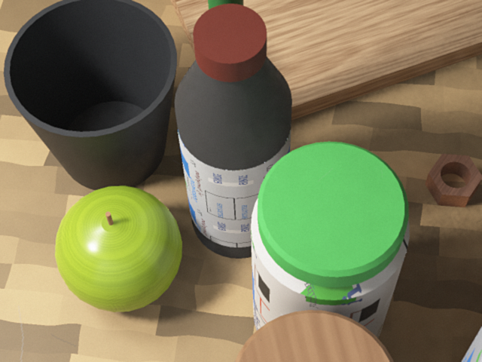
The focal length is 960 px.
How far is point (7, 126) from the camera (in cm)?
56.5
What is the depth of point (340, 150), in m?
0.404
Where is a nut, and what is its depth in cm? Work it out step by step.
Position in the image: (459, 169)
Endpoints: (437, 203), (469, 157)
Size in pixels = √((469 - 437)² + (203 - 157)²) = 56 px
Real size ≈ 3.1 cm
Distance = focal length · real size / size in pixels = 960 · 3.1 / 56 = 53.1 cm
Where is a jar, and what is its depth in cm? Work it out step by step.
Position in the image: (328, 234)
Endpoints: (324, 310), (336, 141)
Size in pixels = √((336 - 324)² + (310 - 141)²) = 169 px
Real size ≈ 7.1 cm
Distance = focal length · real size / size in pixels = 960 · 7.1 / 169 = 40.3 cm
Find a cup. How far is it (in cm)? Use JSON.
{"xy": [96, 87], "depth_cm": 55.6}
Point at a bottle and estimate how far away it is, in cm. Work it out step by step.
Position in the image: (230, 125)
Endpoints: (178, 131), (290, 131)
Size in pixels = 290 - 178 = 112 px
Real size ≈ 5.1 cm
Distance = focal length · real size / size in pixels = 960 · 5.1 / 112 = 43.7 cm
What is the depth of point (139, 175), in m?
0.533
